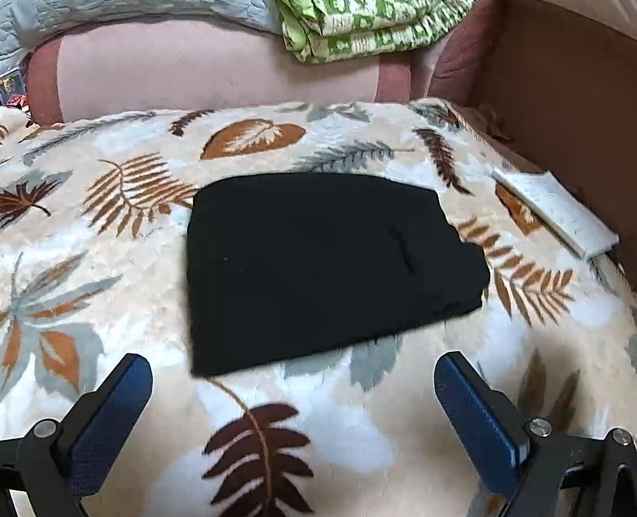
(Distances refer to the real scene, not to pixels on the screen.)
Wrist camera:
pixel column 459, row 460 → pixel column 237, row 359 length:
0.145m.
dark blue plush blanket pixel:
No dark blue plush blanket in this image.
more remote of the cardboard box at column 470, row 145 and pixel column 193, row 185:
No cardboard box visible.
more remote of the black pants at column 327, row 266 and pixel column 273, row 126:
Pixel column 273, row 126.
